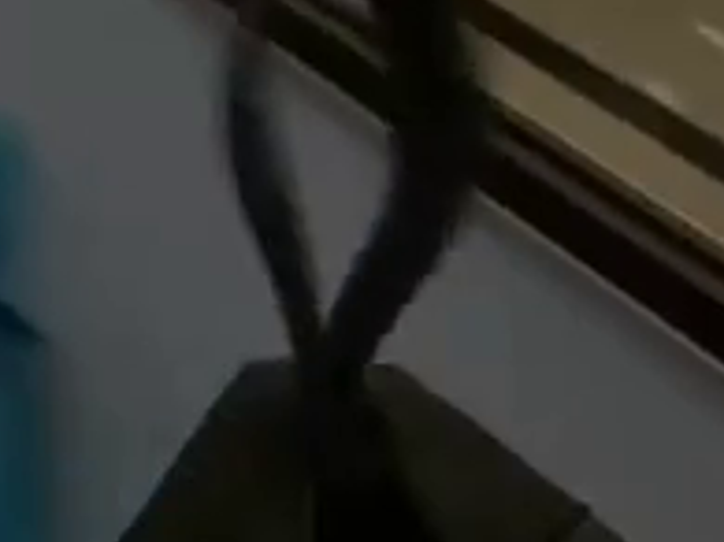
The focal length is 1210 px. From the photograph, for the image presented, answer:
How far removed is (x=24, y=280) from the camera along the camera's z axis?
337 millimetres

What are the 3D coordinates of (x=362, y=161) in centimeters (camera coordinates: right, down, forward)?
(-0.1, -3.5, 38.6)

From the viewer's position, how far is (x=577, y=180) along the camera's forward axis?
36.8cm

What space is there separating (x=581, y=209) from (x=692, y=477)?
8.3 cm

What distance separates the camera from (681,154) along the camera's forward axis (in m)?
1.668

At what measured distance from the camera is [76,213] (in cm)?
35.6

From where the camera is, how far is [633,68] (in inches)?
69.84

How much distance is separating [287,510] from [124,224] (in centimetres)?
28.9

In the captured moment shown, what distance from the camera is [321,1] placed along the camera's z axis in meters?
0.411

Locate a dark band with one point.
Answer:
(343, 124)

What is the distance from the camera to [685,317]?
0.355 m

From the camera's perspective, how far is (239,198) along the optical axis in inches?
14.38

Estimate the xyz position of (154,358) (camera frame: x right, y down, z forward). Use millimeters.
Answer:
(-57, 24, 326)
